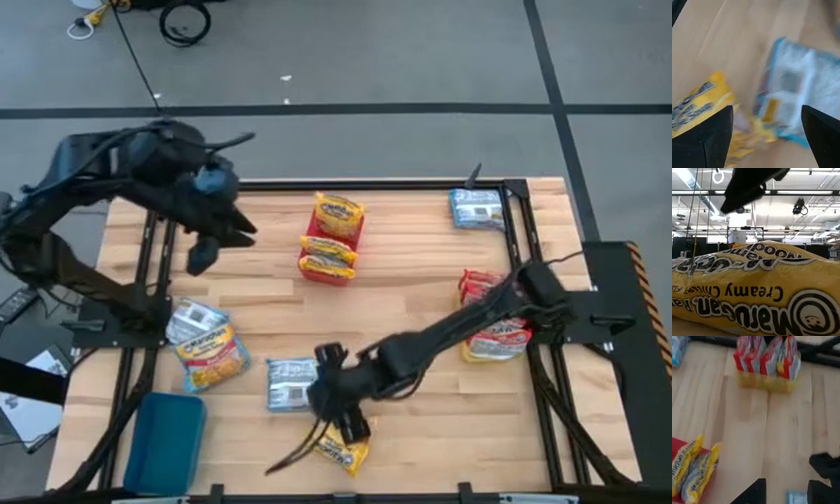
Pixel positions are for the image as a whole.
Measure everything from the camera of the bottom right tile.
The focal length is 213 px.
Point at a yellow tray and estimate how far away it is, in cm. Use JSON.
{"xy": [766, 380], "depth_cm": 60.1}
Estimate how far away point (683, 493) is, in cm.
39.7
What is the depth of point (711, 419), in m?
0.565
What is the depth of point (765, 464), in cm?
54.5
